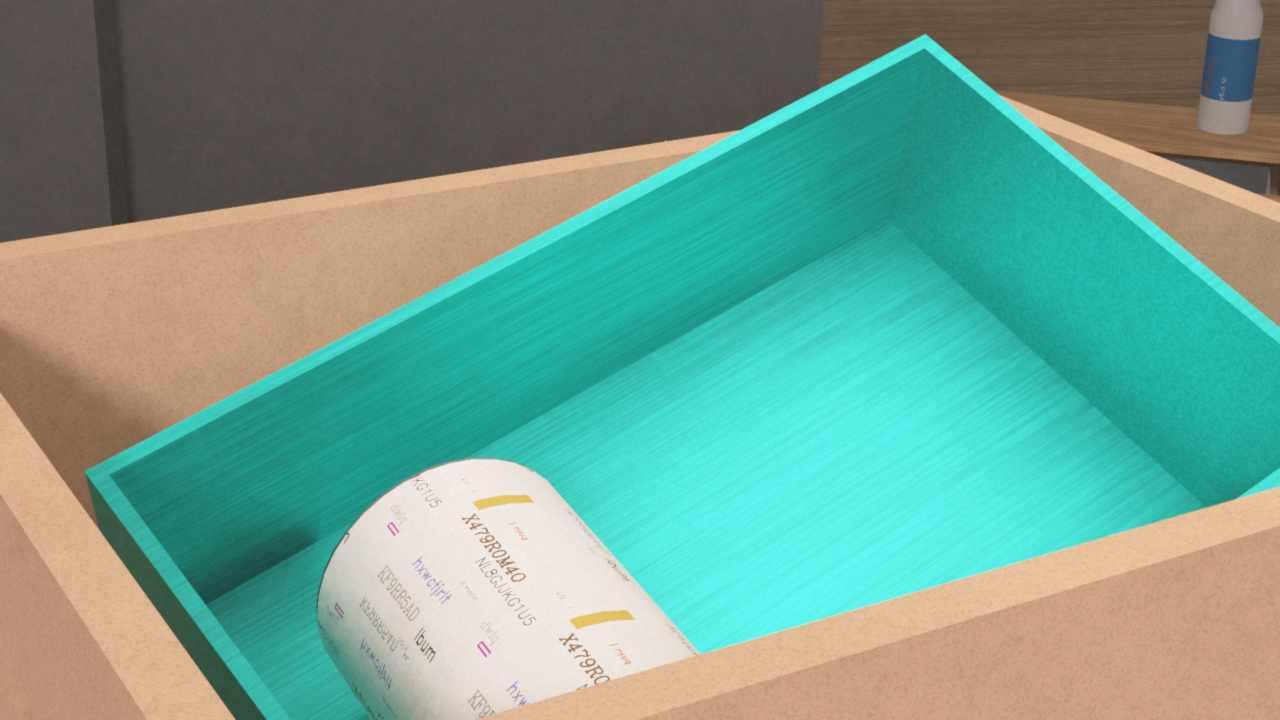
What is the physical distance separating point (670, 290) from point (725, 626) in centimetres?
10.7

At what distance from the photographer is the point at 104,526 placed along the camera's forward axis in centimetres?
53.2

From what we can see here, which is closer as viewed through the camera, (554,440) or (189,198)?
(554,440)

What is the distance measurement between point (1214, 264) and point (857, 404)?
124mm

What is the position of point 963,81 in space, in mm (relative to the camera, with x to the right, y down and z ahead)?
(98, -84, 629)

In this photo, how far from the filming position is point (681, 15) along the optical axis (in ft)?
2.538

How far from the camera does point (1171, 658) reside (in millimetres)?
445

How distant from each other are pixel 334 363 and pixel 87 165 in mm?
263

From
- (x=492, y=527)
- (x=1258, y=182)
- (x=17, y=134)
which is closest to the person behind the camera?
(x=492, y=527)

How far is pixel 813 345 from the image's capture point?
0.659 meters

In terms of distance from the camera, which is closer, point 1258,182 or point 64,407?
point 64,407

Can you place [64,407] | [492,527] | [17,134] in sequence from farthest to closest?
[17,134] > [64,407] > [492,527]

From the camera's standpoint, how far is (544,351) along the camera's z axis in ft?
2.009

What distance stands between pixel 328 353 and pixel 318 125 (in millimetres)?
261

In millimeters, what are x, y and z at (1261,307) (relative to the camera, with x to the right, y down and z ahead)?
(193, -16, 646)

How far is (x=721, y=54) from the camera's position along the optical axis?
0.779 metres

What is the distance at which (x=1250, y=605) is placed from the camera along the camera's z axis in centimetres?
45.2

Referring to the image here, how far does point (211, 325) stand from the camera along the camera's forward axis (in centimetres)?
62.1

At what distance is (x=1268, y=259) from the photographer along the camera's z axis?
640mm

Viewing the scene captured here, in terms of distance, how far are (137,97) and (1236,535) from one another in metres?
0.487

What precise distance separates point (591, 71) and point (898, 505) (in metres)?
0.241

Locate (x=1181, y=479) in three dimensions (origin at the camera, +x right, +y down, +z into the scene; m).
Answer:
(0.164, 0.036, 0.631)
